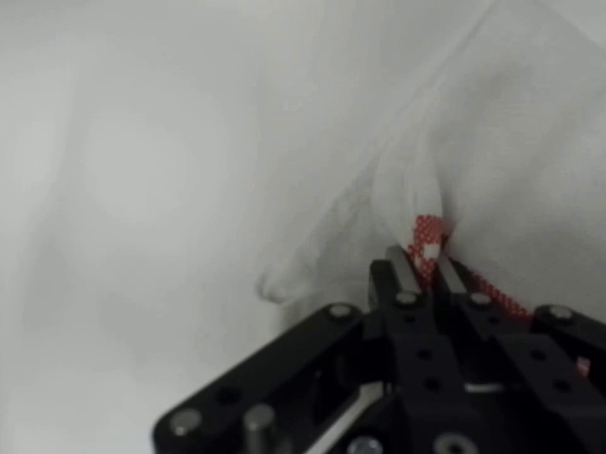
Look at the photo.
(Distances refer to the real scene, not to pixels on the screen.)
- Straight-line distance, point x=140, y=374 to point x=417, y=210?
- about 139 millimeters
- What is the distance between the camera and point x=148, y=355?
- about 204 millimeters
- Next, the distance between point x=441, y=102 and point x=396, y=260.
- about 61 millimeters
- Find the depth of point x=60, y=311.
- about 202 millimeters
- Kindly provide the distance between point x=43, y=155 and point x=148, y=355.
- about 92 millimeters
